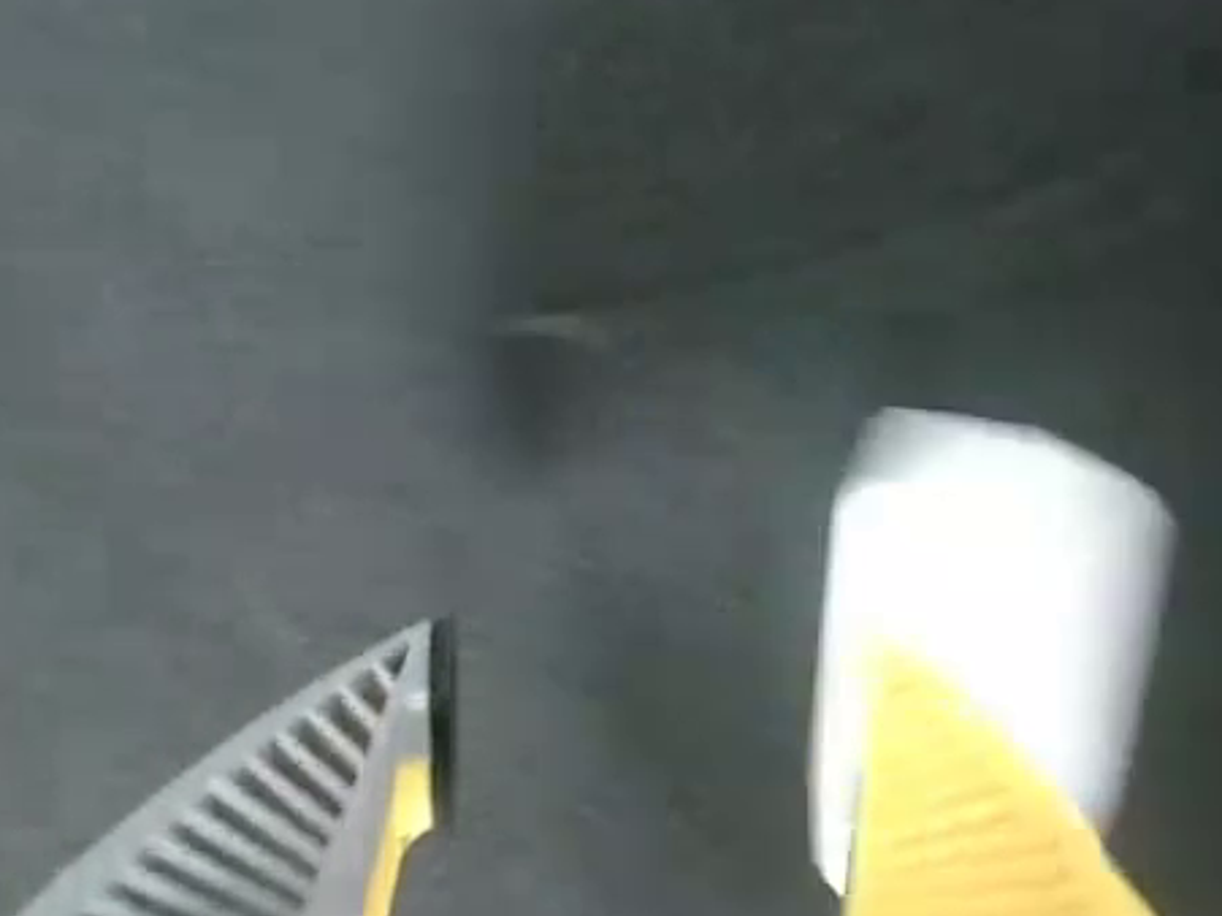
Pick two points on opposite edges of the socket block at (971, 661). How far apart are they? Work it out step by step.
Real size ≈ 3.6 cm
Opposite edges: (823, 642), (1148, 685)
Size in the image = √((1148 - 823)² + (685 - 642)²) = 328 px
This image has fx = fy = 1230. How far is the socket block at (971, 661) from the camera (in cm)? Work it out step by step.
Distance from the camera = focal length · real size / size in the image = 1230 · 3.6 / 328 = 13.5 cm
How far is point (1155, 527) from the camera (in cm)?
12.8
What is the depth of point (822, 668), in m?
0.14
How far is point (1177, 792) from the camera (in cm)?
14.2
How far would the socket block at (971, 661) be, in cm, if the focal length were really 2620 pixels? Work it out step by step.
Distance from the camera = focal length · real size / size in the image = 2620 · 3.6 / 328 = 28.8 cm
